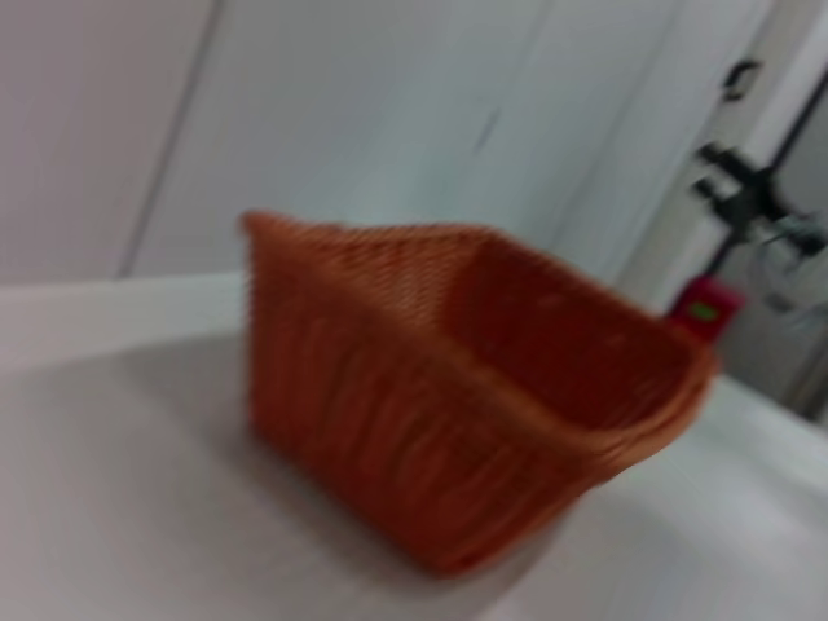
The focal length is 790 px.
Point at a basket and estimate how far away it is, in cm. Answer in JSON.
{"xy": [453, 390], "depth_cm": 30.5}
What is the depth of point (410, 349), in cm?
31.2
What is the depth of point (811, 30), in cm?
109.6
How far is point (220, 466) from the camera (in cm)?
37.1
